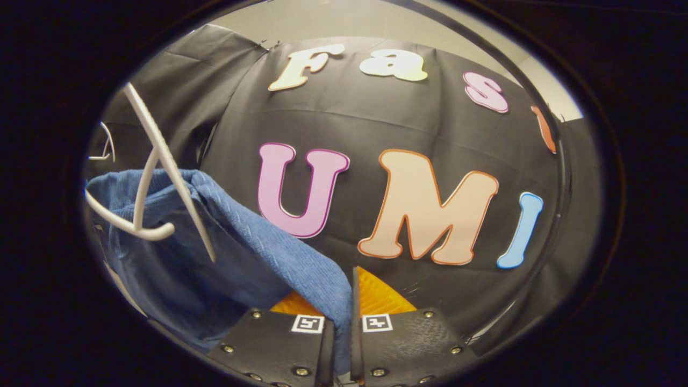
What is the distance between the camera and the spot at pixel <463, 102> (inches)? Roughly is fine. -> 15 in.
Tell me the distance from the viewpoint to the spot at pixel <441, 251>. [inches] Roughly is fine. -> 15 in or so.
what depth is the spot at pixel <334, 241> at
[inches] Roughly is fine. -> About 16 in from the camera.
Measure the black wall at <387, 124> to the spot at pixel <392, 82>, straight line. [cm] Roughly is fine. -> Straight line: 21 cm.
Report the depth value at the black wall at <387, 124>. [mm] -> 414 mm, roughly.
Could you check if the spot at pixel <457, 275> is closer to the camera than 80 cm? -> yes
